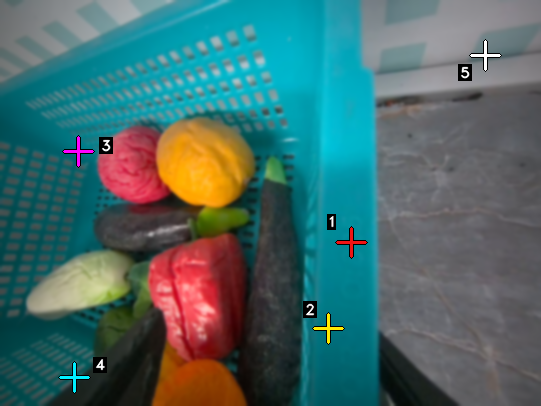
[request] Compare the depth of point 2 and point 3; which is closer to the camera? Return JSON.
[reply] {"answer": "point 2"}
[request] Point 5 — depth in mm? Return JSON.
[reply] {"answer_mm": 181}
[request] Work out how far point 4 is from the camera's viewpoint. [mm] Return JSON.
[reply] {"answer_mm": 169}
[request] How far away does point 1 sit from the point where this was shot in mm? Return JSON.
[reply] {"answer_mm": 69}
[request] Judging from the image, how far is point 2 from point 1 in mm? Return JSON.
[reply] {"answer_mm": 23}
